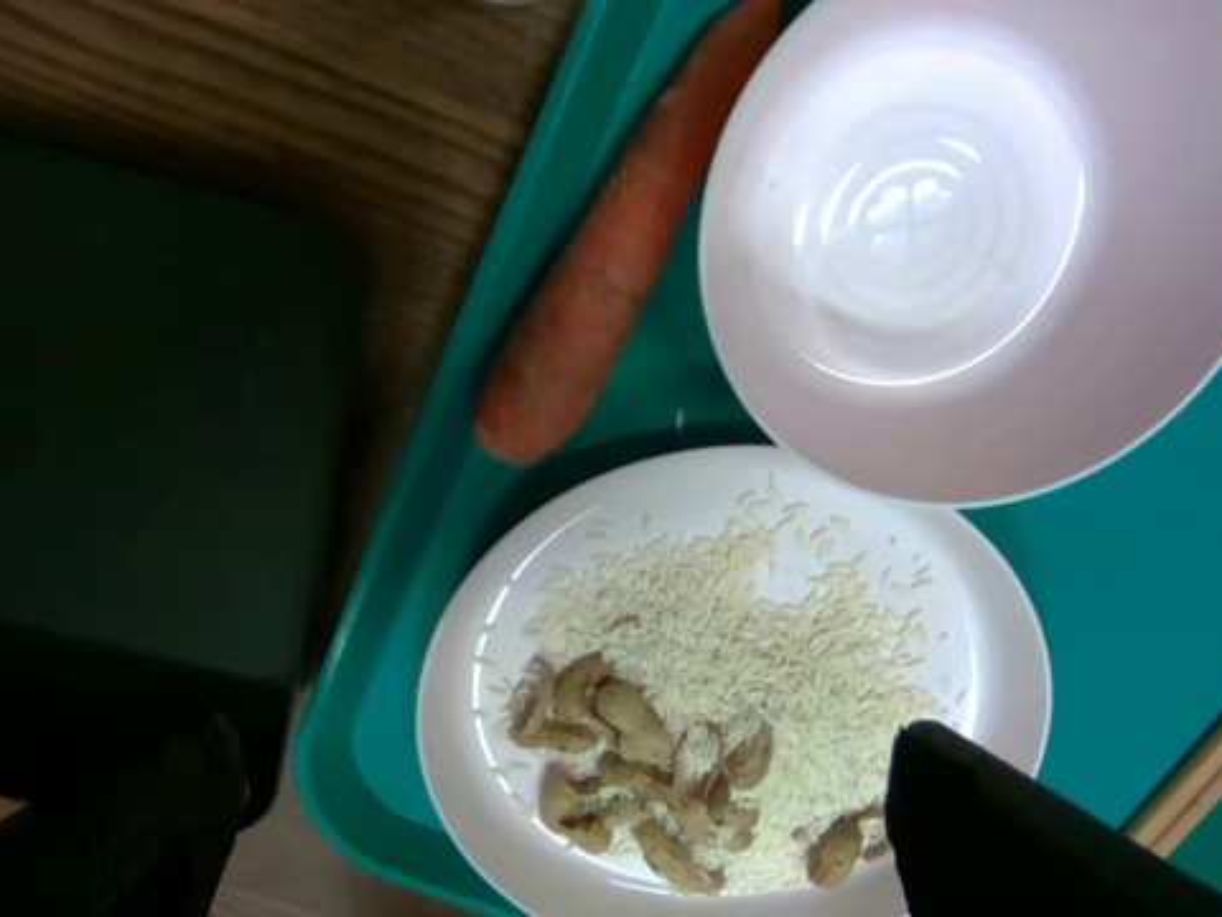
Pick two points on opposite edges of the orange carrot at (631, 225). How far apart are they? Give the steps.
Actual span ≈ 2.1 cm
Opposite edges: (591, 205), (670, 245)
Span in the image = sqrt((670 - 591)^2 + (245 - 205)^2) = 89 px
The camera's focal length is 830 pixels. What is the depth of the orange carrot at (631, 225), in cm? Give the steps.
Distance = focal length * actual span / span in the image = 830 * 2.1 / 89 = 19.6 cm
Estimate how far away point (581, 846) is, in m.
0.273
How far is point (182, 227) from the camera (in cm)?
21.9
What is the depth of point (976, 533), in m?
0.233
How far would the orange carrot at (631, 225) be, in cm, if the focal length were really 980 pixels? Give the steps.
Distance = focal length * actual span / span in the image = 980 * 2.1 / 89 = 23.1 cm
